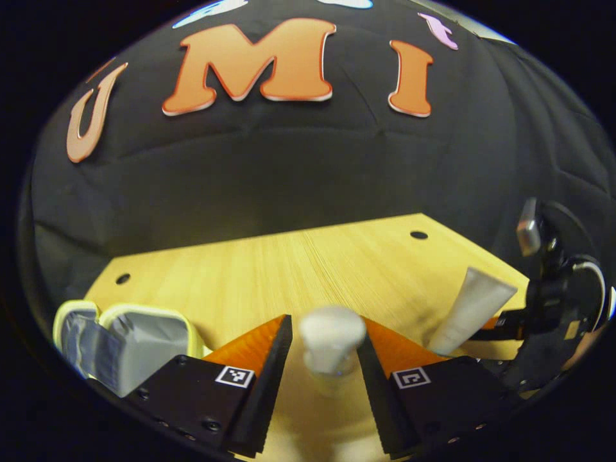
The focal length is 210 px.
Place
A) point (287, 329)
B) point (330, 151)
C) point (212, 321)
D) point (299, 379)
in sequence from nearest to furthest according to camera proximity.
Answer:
point (287, 329)
point (299, 379)
point (212, 321)
point (330, 151)

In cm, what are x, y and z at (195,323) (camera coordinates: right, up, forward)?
(-20.9, -18.8, 29.8)

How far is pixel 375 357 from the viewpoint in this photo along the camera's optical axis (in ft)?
0.27

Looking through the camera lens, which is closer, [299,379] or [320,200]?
[299,379]

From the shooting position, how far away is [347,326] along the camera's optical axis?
11.7 centimetres

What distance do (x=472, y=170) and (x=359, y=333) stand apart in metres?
0.91

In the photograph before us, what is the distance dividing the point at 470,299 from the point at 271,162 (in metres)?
0.50

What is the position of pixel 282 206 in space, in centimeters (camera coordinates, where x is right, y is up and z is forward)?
(-7.1, 7.8, 56.3)

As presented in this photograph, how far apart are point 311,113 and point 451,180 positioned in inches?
24.81

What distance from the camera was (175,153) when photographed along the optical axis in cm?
39.3

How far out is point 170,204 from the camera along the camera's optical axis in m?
0.47

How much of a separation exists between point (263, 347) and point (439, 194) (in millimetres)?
857

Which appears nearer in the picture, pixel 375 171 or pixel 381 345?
pixel 381 345

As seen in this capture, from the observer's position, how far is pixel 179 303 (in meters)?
0.34

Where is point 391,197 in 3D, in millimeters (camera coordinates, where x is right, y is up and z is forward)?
(281, 129, 644)

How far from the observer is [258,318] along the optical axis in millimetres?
316

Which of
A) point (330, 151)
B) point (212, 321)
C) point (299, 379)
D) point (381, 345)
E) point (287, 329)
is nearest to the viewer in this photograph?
point (381, 345)

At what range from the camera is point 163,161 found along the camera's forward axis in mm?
394

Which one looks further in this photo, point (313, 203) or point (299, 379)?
point (313, 203)

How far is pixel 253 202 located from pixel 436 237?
0.55 metres

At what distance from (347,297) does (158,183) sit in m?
0.55

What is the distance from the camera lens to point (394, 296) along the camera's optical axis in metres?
0.35

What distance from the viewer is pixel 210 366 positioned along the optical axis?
2.45 inches
